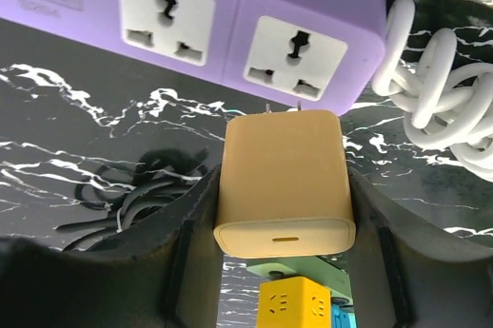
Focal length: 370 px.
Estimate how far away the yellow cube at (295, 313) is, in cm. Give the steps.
Physical size ≈ 7.7 cm
Edges: (258, 313), (330, 313)
Size in pixels = 330 - 258 = 72 px
Depth = focal length · physical size / size in pixels = 370 · 7.7 / 72 = 39.6 cm
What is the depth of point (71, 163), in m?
0.296
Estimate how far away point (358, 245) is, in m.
0.115
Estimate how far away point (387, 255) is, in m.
0.089
